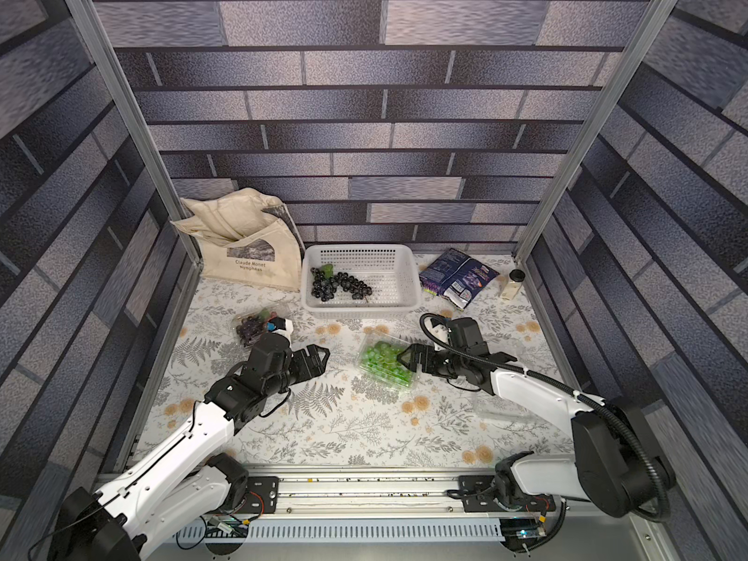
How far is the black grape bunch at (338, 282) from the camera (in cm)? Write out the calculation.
Real span ≈ 17.6 cm
Opposite edges: (311, 282), (364, 282)
Span in pixels = 364 − 311 = 53 px
Focal length ≈ 340 px
Distance from the camera = focal length × real span ÷ span in pixels = 340 × 17.6 ÷ 53 = 112.9 cm
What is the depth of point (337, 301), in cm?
109.9
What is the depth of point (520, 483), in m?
0.635
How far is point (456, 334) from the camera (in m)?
0.729
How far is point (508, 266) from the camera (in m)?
1.205
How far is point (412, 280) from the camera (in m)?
1.033
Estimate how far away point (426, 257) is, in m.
1.230
